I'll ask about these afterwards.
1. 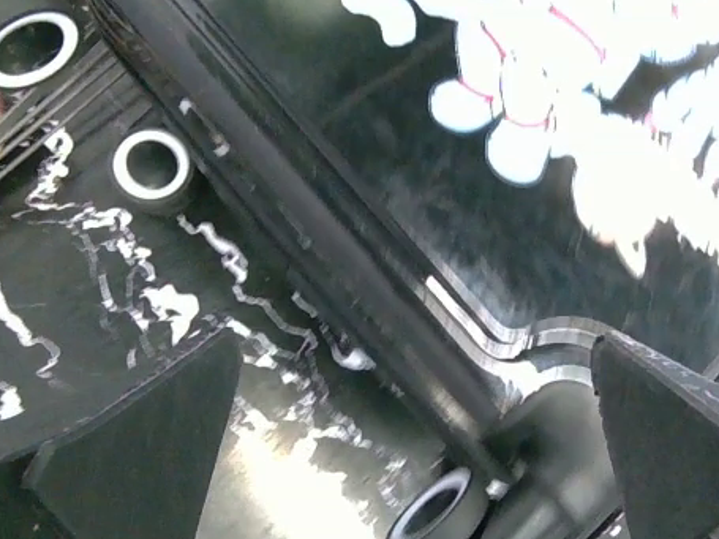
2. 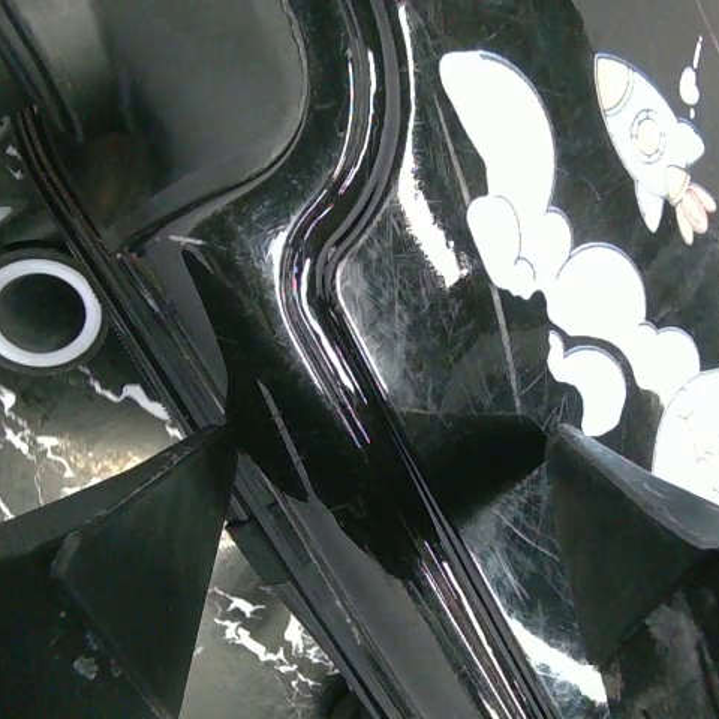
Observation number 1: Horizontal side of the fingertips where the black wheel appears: left
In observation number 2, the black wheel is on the left.
